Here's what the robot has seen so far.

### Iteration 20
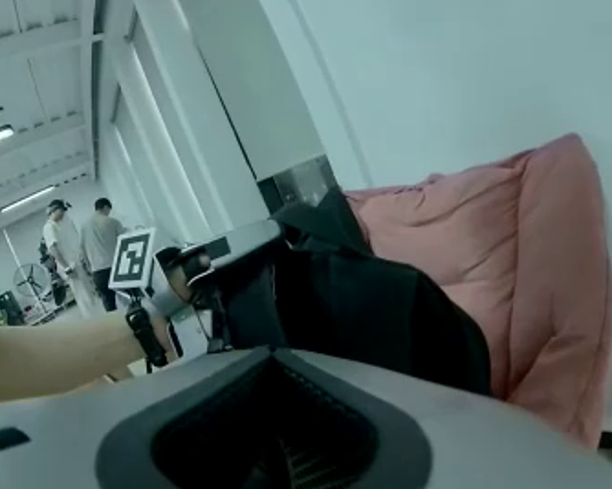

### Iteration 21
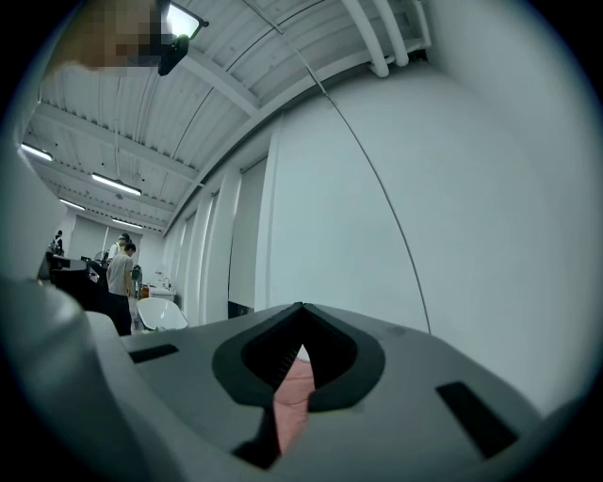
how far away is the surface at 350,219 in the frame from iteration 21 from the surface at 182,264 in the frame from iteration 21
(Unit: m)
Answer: They're about 3.66 m apart.
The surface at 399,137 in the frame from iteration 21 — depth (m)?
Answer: Close to 0.51 m.
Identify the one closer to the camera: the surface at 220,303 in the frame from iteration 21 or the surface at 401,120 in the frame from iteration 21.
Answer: Looks like the surface at 401,120 in the frame from iteration 21.
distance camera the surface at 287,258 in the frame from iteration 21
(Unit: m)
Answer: Somewhere near 0.73 m.
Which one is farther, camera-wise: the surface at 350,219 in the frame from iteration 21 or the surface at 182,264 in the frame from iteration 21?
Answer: The surface at 182,264 in the frame from iteration 21 is further.
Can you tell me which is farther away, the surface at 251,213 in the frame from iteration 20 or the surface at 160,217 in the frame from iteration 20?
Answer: Looks like the surface at 160,217 in the frame from iteration 20.
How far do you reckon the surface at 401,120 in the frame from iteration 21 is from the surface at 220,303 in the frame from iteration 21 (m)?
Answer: That's roughly 2.01 m.
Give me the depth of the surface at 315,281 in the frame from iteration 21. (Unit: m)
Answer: Its depth is about 0.61 m.
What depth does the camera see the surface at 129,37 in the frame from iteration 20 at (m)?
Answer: Approximately 1.69 m.
